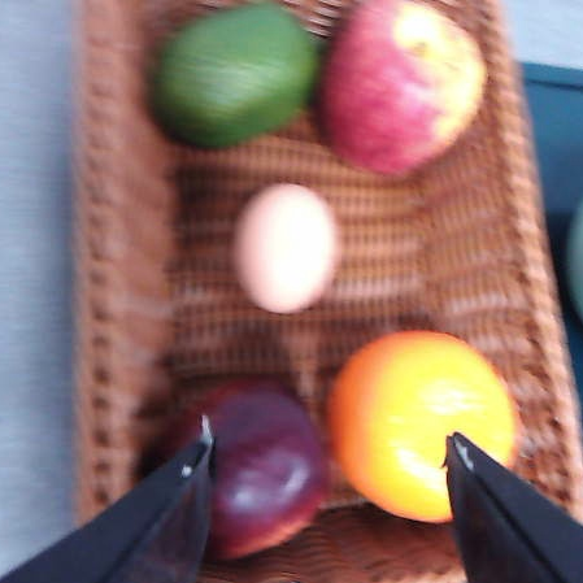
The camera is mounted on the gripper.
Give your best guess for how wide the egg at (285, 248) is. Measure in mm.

47mm.

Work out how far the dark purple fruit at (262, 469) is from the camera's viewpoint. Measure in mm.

203mm.

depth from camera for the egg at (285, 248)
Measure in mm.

249mm.

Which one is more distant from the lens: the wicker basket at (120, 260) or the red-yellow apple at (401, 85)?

The red-yellow apple.

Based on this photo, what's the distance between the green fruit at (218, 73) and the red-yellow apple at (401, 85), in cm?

7.6cm.

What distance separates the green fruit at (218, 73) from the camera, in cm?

24.1cm.

